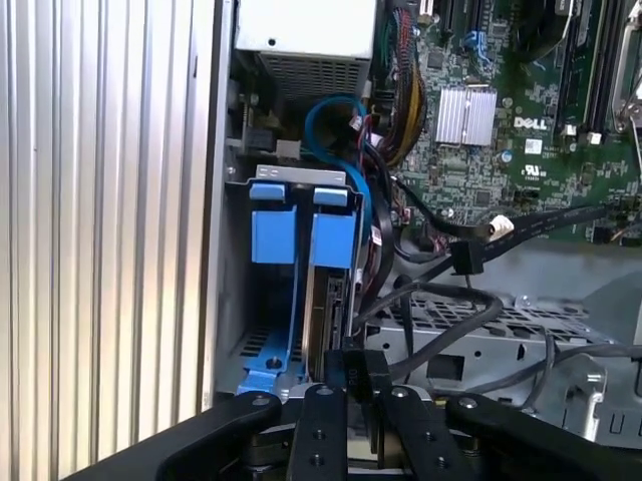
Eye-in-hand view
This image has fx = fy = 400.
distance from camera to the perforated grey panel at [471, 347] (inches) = 10.3
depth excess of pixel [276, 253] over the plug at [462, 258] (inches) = 1.6
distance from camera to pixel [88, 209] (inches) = 14.0
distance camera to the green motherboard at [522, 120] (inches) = 12.4
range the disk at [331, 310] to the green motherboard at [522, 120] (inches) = 9.1
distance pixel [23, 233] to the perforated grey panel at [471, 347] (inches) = 15.5
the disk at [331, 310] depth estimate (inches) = 8.2
